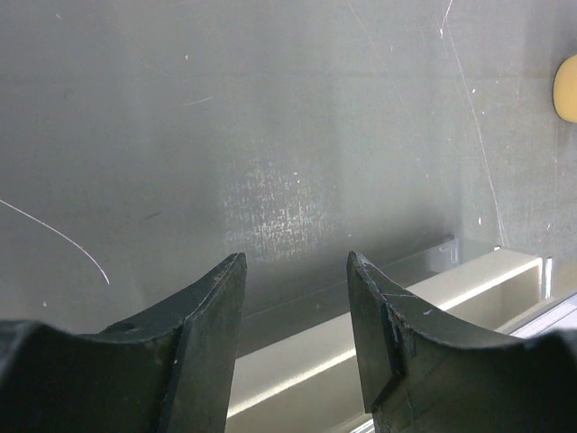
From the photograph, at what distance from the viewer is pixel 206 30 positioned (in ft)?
0.567

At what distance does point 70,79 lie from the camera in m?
0.150

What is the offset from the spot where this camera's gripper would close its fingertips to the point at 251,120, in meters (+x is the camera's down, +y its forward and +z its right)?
(-0.071, 0.041, -0.024)

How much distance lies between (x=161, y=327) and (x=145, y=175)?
11.3cm

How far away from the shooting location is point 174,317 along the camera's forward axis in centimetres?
8.2

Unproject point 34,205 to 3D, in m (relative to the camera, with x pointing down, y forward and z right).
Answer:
(-0.005, 0.150, -0.111)

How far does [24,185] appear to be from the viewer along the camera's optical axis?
0.484 feet

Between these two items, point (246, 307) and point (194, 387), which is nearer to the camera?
point (194, 387)

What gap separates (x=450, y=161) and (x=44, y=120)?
0.258 meters

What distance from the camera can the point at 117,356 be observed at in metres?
0.046

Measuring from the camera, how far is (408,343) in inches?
2.64

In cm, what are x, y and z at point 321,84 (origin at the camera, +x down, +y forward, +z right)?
(-7.8, 20.7, 1.7)

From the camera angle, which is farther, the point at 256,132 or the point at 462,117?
the point at 462,117

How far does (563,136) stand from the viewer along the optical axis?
1.127 feet

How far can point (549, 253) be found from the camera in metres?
0.365

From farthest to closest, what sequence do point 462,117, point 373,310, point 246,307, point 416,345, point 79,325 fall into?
point 462,117 > point 246,307 > point 79,325 > point 373,310 > point 416,345

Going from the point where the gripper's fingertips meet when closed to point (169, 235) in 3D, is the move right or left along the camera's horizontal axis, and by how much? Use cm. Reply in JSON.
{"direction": "left", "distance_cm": 6.4}

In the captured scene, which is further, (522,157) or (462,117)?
(522,157)

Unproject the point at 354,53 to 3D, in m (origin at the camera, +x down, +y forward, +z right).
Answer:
(-0.100, 0.215, 0.038)

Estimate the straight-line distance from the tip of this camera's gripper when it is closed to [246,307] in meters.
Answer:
0.072

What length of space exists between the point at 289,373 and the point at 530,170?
0.295 m

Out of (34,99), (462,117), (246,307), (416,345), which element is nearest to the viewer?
(416,345)

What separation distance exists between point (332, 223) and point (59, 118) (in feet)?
0.504

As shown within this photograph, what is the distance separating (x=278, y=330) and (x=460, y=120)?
207 millimetres

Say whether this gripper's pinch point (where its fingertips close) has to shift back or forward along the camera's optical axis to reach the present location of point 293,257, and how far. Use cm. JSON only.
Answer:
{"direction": "forward", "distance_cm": 6.7}

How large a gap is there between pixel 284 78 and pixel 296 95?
1.1 cm

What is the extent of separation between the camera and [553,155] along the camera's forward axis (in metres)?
0.340
